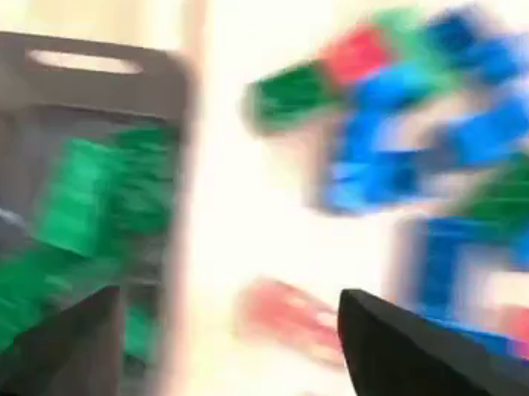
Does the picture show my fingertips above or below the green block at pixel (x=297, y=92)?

The fingertips appear below the green block at pixel (x=297, y=92) in the picture.

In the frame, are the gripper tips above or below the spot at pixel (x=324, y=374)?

In the frame, the gripper tips are above the spot at pixel (x=324, y=374).

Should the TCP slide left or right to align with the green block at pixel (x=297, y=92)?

I'd say right.

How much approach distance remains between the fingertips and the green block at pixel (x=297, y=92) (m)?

0.226 m from the fingertips.

